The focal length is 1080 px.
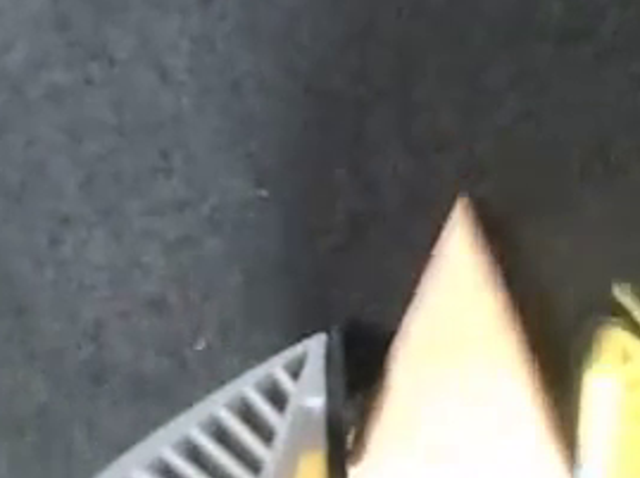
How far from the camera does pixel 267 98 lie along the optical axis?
0.096 meters

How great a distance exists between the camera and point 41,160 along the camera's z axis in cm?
10.0

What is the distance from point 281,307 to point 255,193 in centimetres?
1.2

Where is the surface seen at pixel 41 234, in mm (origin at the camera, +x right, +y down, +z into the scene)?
(-26, 0, 103)

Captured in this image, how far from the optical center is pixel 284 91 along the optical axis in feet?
0.314

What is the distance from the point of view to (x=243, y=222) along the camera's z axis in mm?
102

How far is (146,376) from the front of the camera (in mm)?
109

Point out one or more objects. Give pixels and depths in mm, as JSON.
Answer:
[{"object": "small pale orange triangle", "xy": [457, 410], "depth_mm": 111}]

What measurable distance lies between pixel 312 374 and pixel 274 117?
0.028 meters

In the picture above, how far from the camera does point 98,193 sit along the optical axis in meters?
0.101

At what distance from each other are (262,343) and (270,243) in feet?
0.038

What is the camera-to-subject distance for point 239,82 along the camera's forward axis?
0.095m

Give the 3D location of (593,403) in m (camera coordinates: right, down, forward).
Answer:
(0.028, 0.017, 0.110)

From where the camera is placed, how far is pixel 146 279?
0.104 m

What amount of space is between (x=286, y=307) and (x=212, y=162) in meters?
0.017
